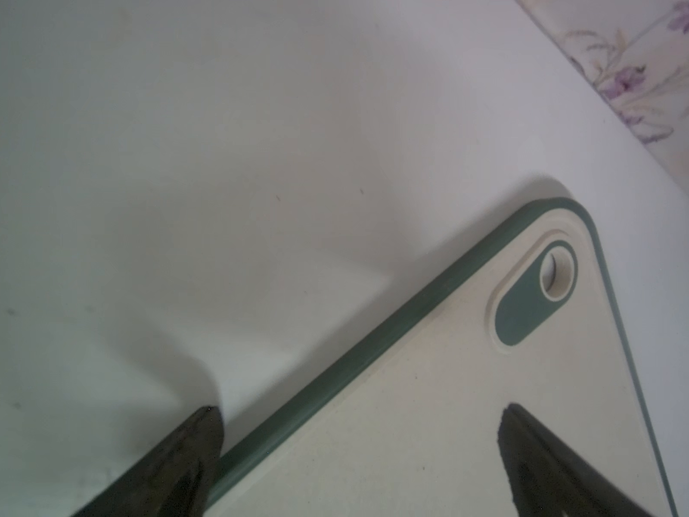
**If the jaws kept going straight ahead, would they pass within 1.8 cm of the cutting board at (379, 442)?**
No.

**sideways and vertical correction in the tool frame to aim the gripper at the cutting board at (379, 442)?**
7 mm to the right and 33 mm down.

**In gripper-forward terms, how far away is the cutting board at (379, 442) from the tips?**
About 13 mm.

